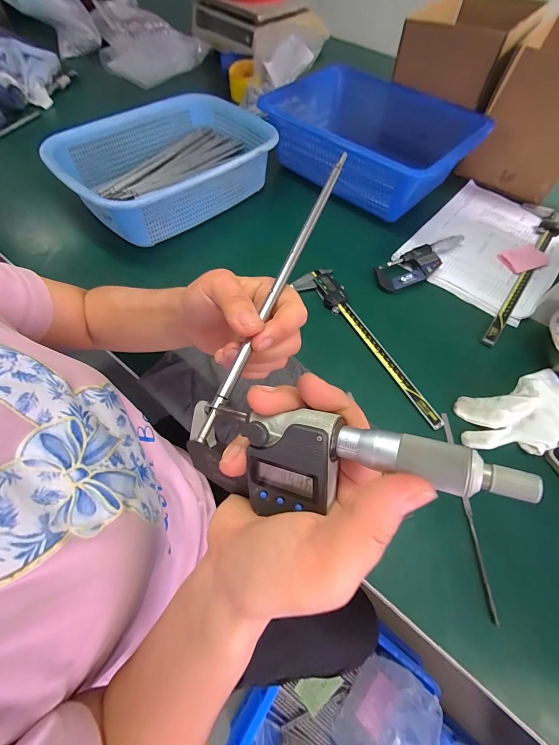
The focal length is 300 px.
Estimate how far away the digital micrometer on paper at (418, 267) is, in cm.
49.6
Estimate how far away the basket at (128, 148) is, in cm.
52.2
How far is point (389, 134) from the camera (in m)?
0.527
